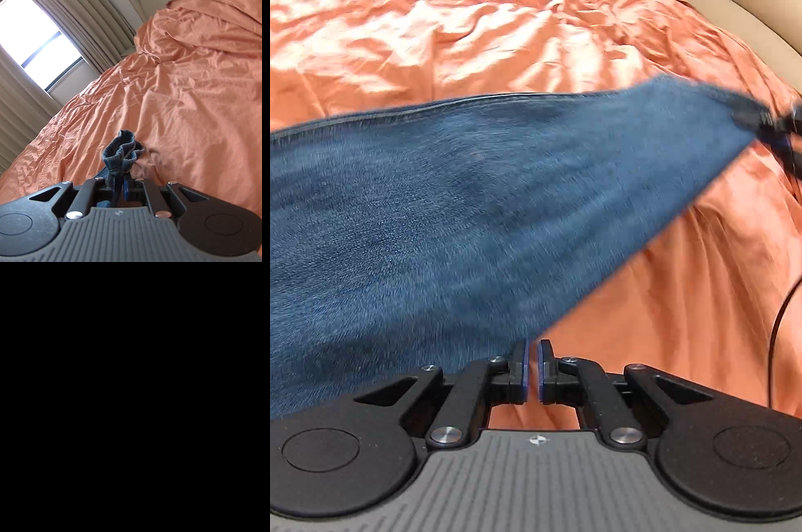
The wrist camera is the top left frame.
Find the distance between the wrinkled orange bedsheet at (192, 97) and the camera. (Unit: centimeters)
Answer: Around 32.9 cm
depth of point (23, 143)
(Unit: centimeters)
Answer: Around 152.7 cm
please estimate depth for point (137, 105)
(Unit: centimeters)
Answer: Around 44.9 cm
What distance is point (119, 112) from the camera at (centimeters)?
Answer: Around 50.1 cm
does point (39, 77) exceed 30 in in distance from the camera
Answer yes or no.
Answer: Yes
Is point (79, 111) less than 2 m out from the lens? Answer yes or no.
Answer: Yes
